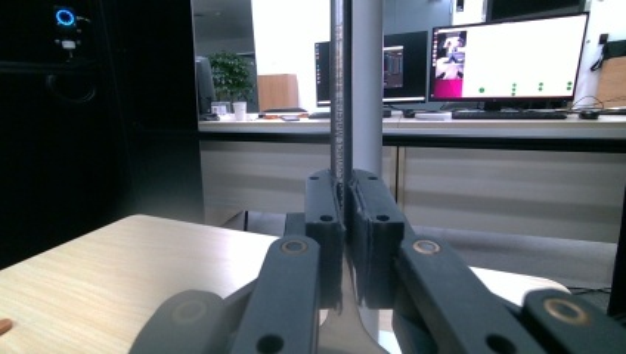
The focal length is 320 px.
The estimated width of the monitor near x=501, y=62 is 0.35 m.
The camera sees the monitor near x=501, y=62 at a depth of 1.43 m.
